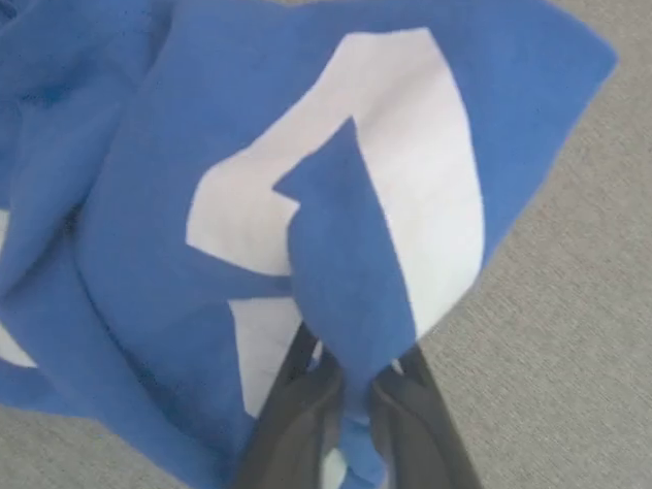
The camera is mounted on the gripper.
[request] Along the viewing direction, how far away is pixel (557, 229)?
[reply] ~9.4 in
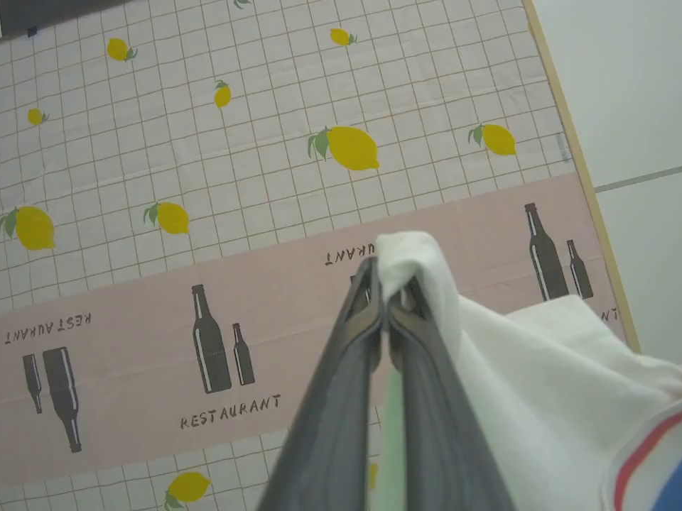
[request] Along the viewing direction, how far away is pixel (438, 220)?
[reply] ~23.8 in
